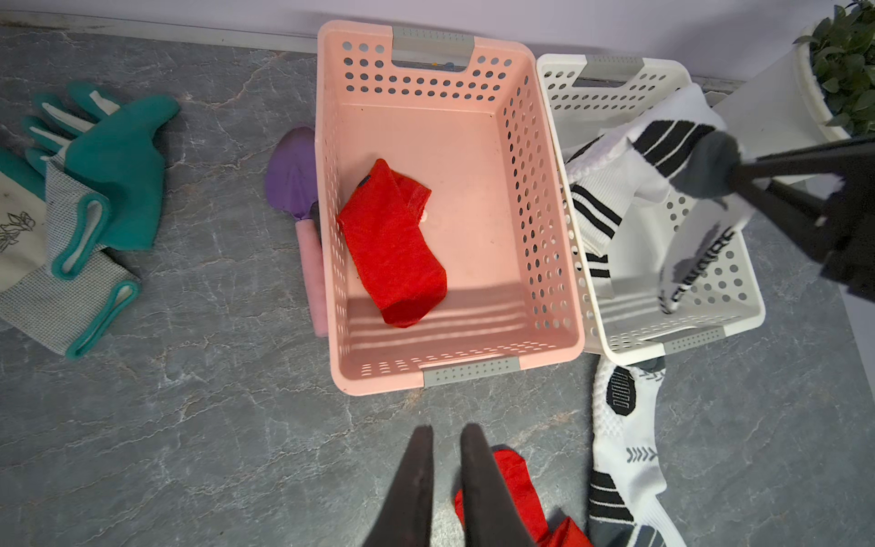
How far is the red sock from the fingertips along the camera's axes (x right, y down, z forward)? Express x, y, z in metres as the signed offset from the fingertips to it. (-0.046, -0.071, 0.202)
